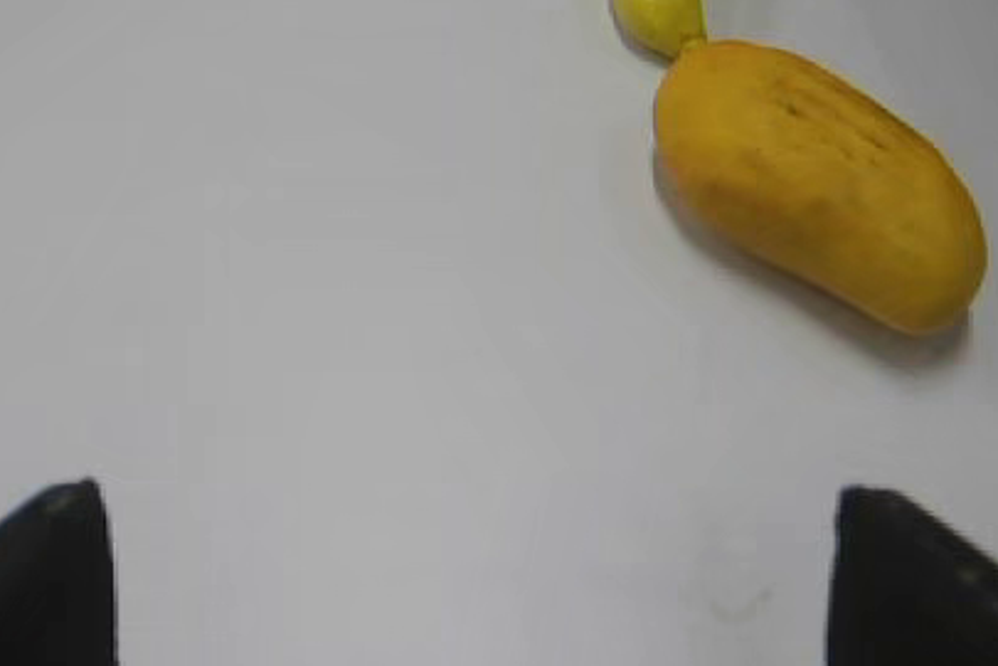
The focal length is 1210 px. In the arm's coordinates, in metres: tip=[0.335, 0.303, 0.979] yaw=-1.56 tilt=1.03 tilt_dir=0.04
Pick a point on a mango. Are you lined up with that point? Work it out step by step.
Mango: at (819, 186)
Where the gripper would land if it went straight down: below the picture
Error right in the picture ≈ 0.098 m
Error up in the picture ≈ 0.187 m
Picture right, in the arm's axes = (cos(yaw), sin(yaw)) = (cos(-1.56), sin(-1.56)) = (0.011, -1.000)
Picture up, in the arm's axes = (-sin(yaw), cos(yaw)) = (1.000, 0.011)
Move = error right · picture right + error up · picture up = 0.098 · (0.011, -1.000) + 0.187 · (1.000, 0.011) = (0.188, -0.096) m
New position = tip + move = (0.335, 0.303) + (0.188, -0.096) = (0.523, 0.207) m
Distance to move = √(0.188² + (-0.096)²) = 0.211 m
Lined up (within 0.02 m)? 0.211 ≥ 0.02, so no
